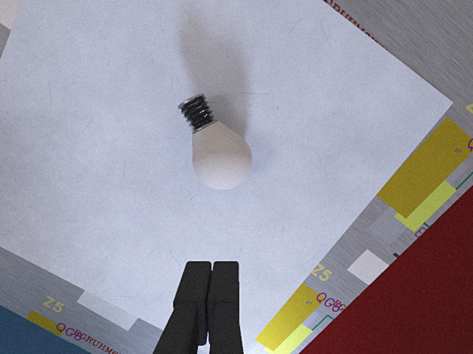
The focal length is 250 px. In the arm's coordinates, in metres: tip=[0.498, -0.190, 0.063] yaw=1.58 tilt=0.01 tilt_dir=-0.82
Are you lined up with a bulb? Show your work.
Bulb: at (215, 147)
Going straight down, the gripper lands at: (228, 180)
Gap right in the picture ~ -0.008 m
Gap up in the picture ~ 0.041 m
Picture right, in the arm's axes = (cos(yaw), sin(yaw)) = (cos(1.58), sin(1.58)) = (-0.009, 1.000)
Picture up, in the arm's axes = (-sin(yaw), cos(yaw)) = (-1.000, -0.009)
Move = gap right * picture right + gap up * picture up = -0.008 * (-0.009, 1.000) + 0.041 * (-1.000, -0.009) = (-0.041, -0.008) m
New position = tip + move = (0.498, -0.190) + (-0.041, -0.008) = (0.457, -0.198) m
Length of the move = sqrt((-0.041)**2 + (-0.008)**2) = 0.042 m
Lined up (within 0.02 m)? 0.042 >= 0.02, so no
